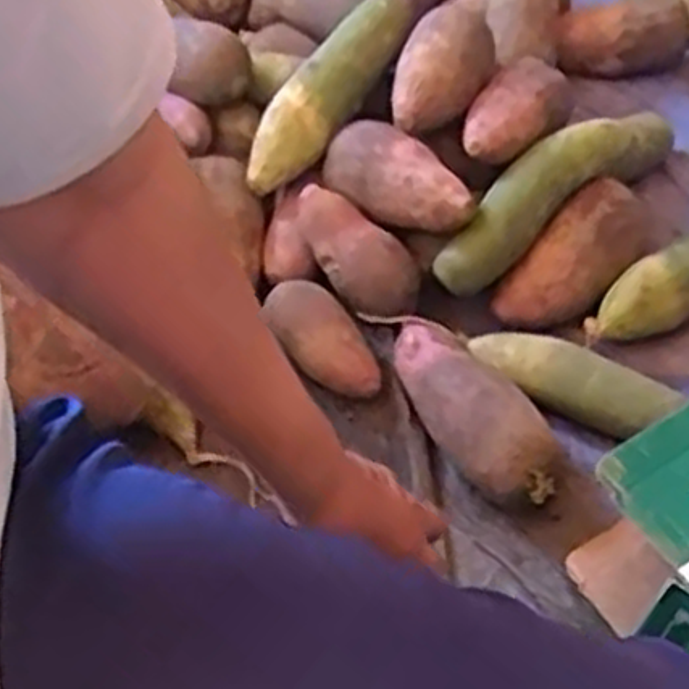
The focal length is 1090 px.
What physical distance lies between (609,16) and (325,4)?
281mm

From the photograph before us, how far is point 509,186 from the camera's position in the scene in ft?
2.944

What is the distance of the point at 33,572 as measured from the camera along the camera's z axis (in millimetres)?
364

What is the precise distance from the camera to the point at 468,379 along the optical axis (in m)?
0.814

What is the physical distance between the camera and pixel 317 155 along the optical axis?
932 mm

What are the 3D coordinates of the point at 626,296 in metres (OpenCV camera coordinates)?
(0.234, -0.040, 0.896)

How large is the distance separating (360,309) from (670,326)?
0.259m

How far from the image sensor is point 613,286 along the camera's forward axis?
89.6 cm

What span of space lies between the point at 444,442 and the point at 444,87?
0.983ft

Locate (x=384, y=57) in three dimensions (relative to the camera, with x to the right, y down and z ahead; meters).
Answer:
(0.036, -0.235, 0.943)

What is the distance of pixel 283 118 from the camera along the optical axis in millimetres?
929

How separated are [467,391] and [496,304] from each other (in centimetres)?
15.6

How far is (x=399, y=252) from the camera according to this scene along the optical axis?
91.6 cm

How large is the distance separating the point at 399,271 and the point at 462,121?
0.132 metres

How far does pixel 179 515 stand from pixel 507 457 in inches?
17.17

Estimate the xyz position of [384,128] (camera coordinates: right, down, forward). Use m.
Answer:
(0.035, -0.173, 0.919)

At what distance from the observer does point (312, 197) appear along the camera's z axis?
0.925 m

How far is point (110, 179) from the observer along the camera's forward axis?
433 mm
